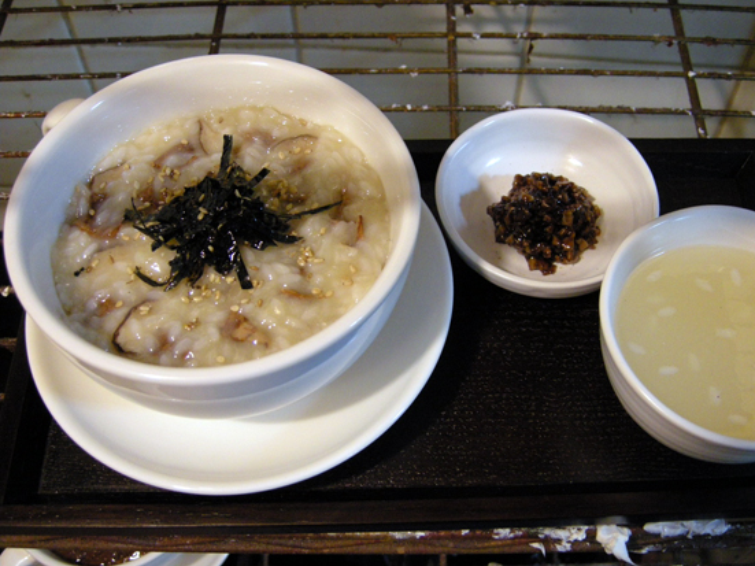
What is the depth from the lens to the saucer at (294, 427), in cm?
37.5
